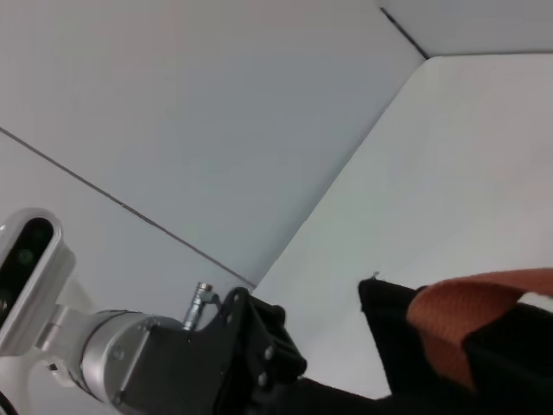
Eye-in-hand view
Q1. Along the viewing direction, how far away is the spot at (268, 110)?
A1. 70 cm.

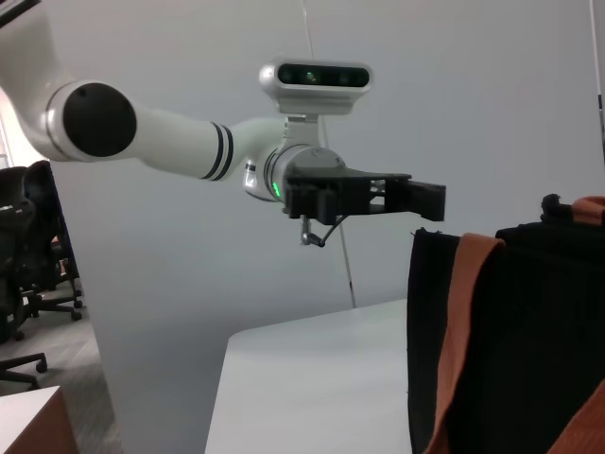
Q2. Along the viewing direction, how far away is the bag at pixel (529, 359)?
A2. 29 cm.

